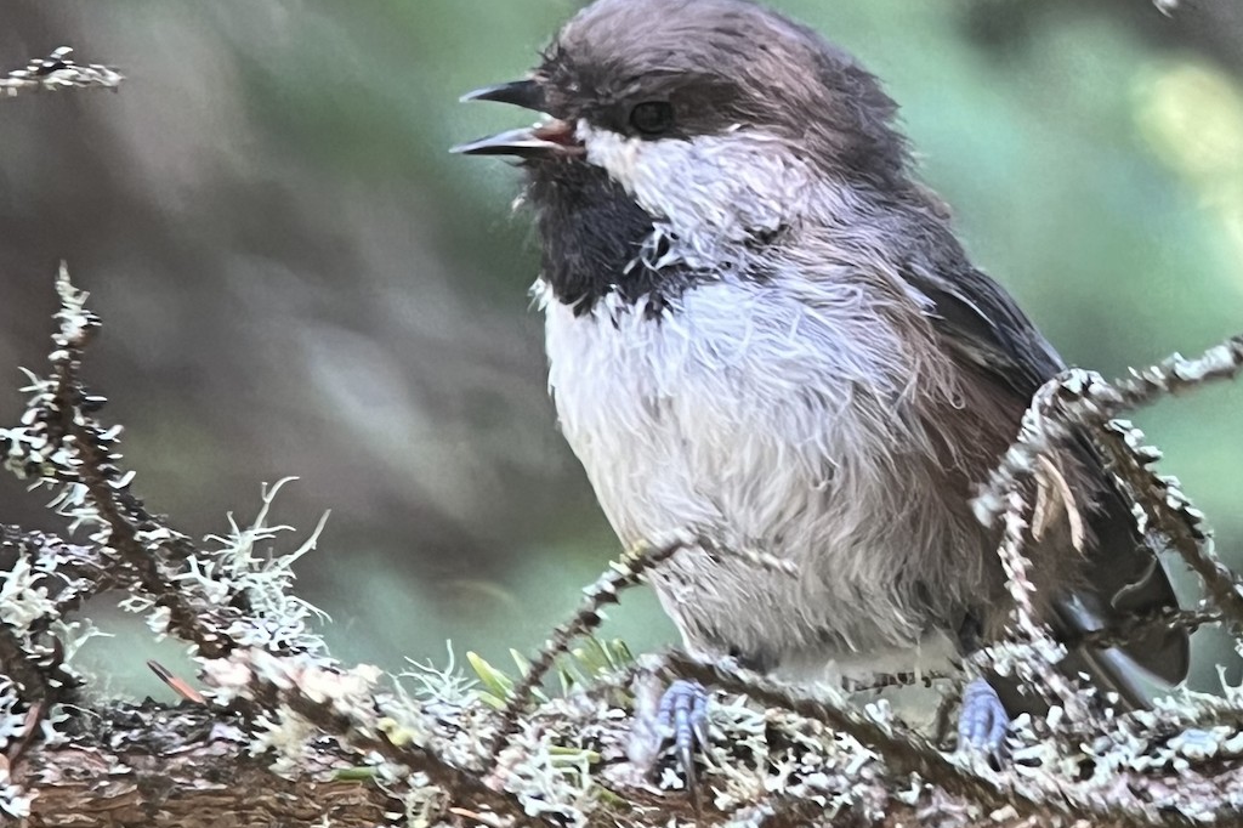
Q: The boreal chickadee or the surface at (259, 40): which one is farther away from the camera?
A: The surface at (259, 40) sits farther back.
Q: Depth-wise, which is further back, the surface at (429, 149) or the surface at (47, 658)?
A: Probably the surface at (429, 149).
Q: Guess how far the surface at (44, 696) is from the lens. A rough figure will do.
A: The surface at (44, 696) sits about 16 centimetres away.
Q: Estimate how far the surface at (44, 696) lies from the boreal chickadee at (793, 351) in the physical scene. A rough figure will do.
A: Straight line: 7 centimetres.
